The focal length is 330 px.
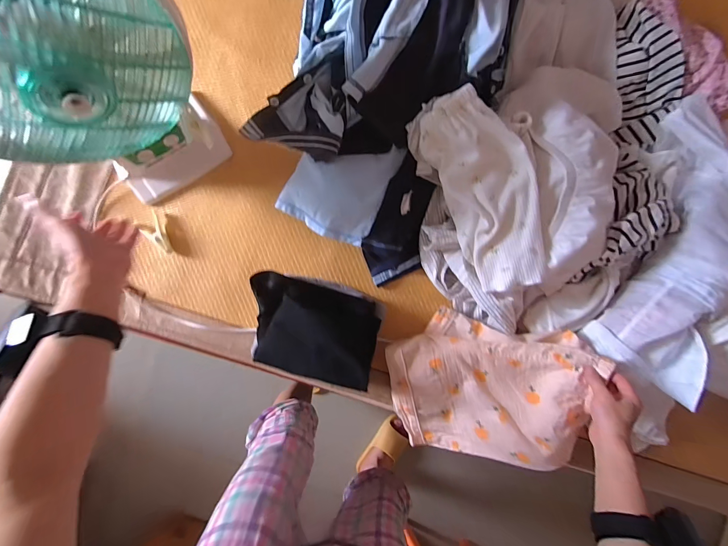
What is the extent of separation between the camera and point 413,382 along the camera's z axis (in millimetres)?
596

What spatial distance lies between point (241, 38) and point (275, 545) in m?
0.837

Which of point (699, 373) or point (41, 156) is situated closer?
point (41, 156)

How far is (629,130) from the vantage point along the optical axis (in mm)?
615

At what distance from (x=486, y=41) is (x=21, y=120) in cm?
56.6

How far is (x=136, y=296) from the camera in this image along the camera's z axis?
61.6cm

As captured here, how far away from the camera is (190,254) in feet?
2.053

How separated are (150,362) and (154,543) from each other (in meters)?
0.519

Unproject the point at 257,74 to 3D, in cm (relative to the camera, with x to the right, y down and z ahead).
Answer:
(-19.9, -37.0, 62.1)

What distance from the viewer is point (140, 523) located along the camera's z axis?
977 mm

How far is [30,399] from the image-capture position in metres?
0.270

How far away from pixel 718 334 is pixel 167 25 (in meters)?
0.885

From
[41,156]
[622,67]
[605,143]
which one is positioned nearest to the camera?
[41,156]

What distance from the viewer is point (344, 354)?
55.7 centimetres

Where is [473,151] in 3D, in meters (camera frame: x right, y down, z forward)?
(0.154, -0.171, 0.468)

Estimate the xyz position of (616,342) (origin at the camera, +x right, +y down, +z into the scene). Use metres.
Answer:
(0.408, 0.112, 0.538)

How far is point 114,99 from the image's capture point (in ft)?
1.322

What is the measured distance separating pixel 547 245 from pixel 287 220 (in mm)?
445

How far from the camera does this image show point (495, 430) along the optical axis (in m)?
0.585

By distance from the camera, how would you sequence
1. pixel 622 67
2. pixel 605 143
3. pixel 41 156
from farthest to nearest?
pixel 622 67 > pixel 605 143 > pixel 41 156

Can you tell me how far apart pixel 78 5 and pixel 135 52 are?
60 mm

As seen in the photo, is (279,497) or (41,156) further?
(279,497)

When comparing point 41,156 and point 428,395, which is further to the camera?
point 428,395
